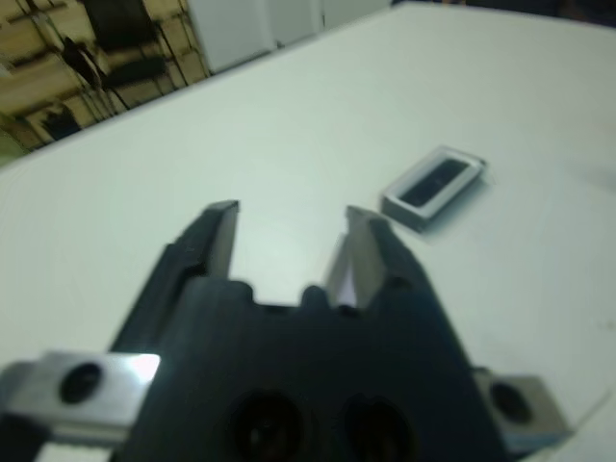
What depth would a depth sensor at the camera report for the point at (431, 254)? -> 9.8 in.
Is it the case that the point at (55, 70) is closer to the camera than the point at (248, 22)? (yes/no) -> Yes.
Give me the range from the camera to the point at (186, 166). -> 15.9 in.
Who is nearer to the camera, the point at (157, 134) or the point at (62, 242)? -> The point at (62, 242).
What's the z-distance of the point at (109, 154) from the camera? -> 18.1 in.
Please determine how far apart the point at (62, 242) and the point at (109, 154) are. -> 7.4 in.
